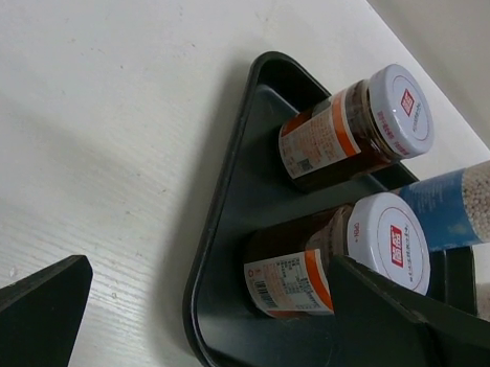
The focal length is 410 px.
How far to the side of the end effector does the tray at 289,359 lie? Report lengths in m. Number only. Positive means left. -0.051
Say whether the arm needs to shift left or right to align with the white red-marked lid at 385,234. right
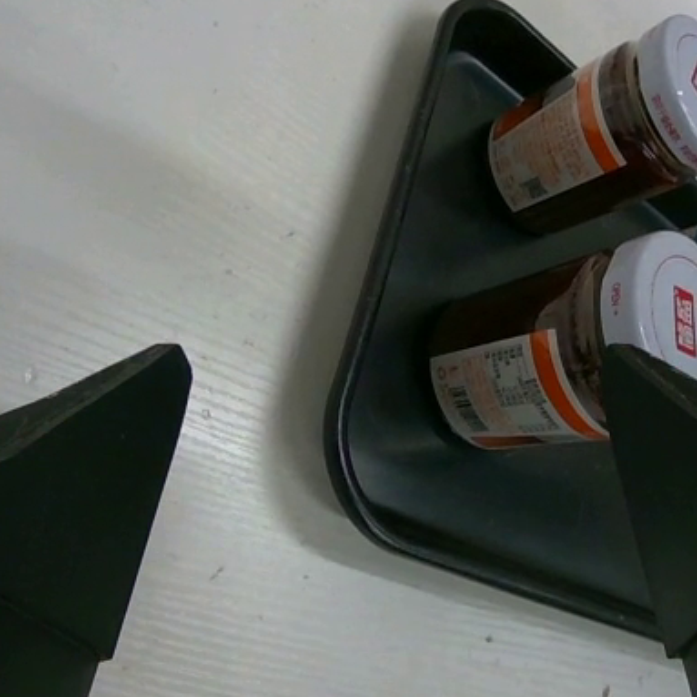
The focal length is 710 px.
How far to the side of the end effector does the white red-marked lid at 688,80 lie? Report lengths in m. Number only. Positive means left. -0.104
Say whether the arm needs to shift left or right to align with the tray at 530,521. right
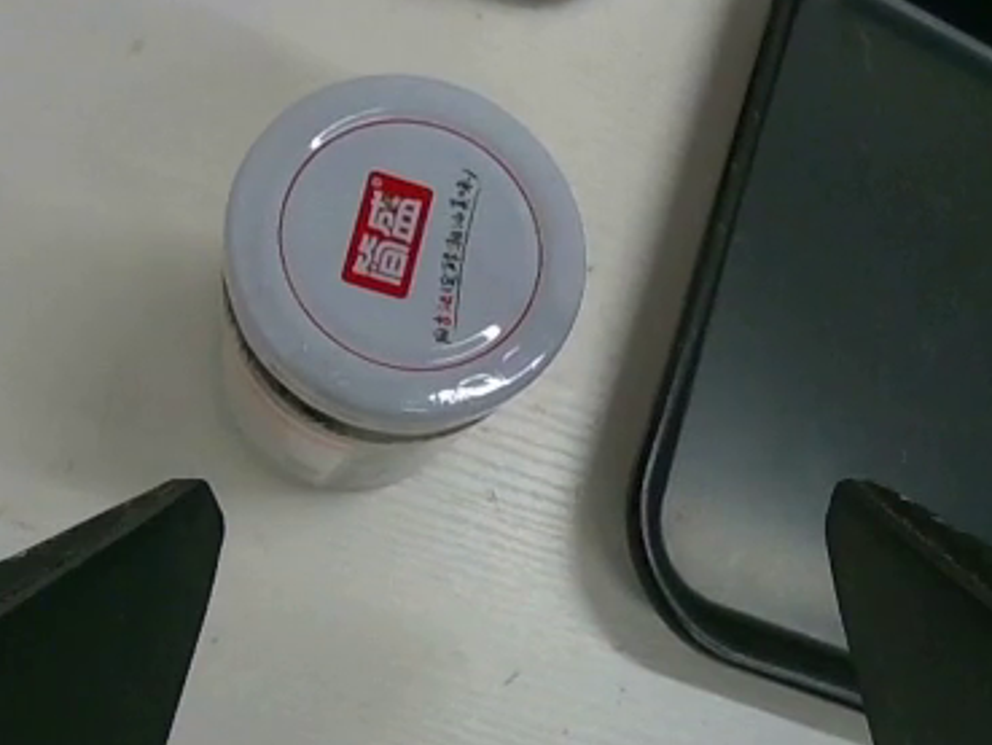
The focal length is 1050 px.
How far to the side of the end effector does the white red-marked lid at 401,224 lie? Report lengths in m. Number only. Use signs: + is left. +0.021
